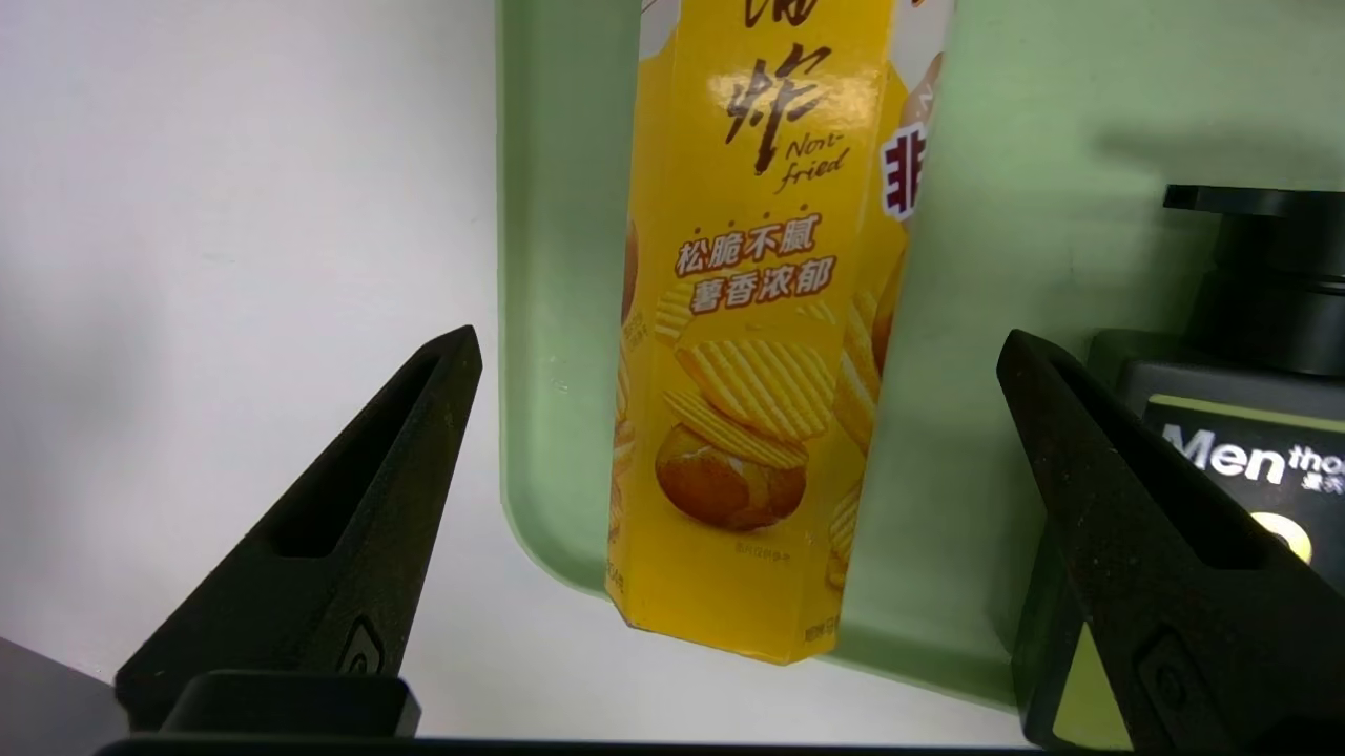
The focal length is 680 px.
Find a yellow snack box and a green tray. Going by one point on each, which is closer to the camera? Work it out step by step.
Yellow snack box: at (786, 82), depth ≈ 12.4 cm
Green tray: at (1114, 98), depth ≈ 15.7 cm
Compare the depths: 12.4 < 15.7
Closer: yellow snack box
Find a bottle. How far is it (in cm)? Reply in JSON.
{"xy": [1230, 386], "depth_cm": 13.3}
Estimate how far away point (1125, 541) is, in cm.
8.3
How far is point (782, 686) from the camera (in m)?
0.232
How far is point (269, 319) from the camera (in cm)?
27.3
